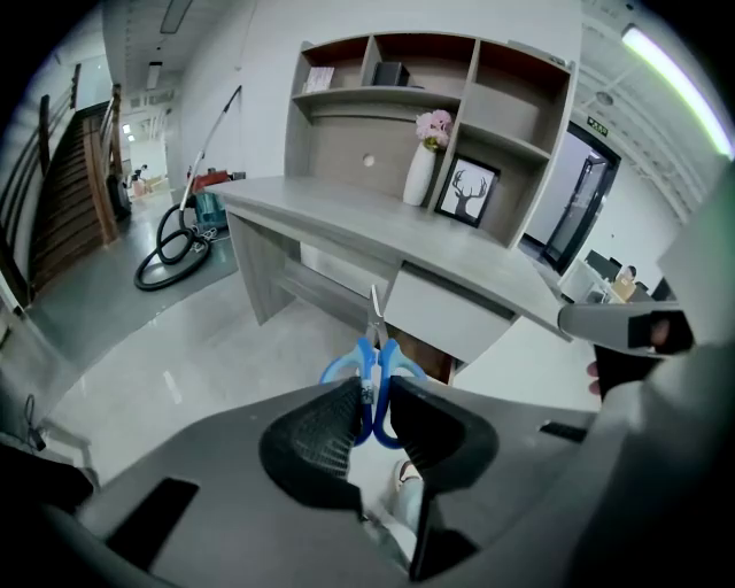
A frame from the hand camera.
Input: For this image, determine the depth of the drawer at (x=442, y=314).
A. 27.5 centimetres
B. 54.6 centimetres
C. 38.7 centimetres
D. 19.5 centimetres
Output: A
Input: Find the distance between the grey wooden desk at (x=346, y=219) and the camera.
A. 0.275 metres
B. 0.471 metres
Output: A
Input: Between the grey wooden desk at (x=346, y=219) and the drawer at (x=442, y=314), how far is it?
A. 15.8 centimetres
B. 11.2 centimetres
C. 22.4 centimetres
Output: C
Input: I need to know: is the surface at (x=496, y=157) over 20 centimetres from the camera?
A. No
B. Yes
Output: B
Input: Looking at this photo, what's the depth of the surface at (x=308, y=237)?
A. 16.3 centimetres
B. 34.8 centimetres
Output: B
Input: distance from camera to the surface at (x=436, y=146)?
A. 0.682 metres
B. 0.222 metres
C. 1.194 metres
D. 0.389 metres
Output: D
